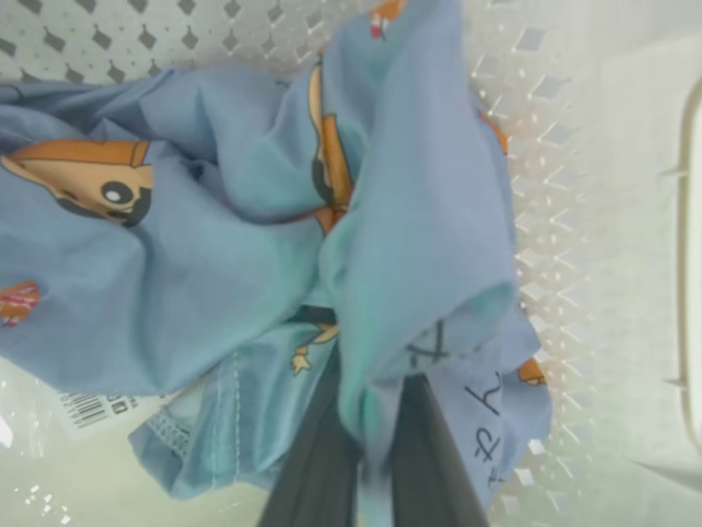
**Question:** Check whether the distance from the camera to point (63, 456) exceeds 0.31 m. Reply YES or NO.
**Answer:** NO

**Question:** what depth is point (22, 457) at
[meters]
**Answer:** The distance between the camera and point (22, 457) comes out to 0.131 m.

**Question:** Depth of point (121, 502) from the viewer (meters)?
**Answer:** The estimated depth of point (121, 502) from the camera is 0.146 m.

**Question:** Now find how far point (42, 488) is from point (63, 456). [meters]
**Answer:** From point (63, 456) to point (42, 488) it is 0.015 m.

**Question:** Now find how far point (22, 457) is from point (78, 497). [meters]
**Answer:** Measured point to point, point (78, 497) and point (22, 457) are 0.026 m apart.

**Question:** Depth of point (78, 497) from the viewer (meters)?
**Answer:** Looking through the camera, point (78, 497) is about 0.140 m away.

